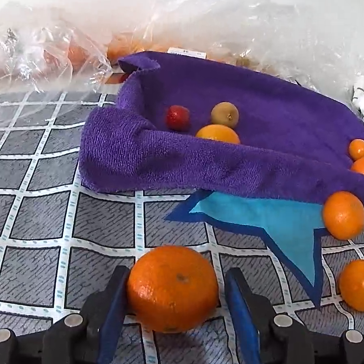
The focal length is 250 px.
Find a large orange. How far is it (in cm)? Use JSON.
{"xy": [173, 289], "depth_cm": 9.6}
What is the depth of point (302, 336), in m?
0.065
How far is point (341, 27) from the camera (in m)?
0.338
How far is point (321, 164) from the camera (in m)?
0.166
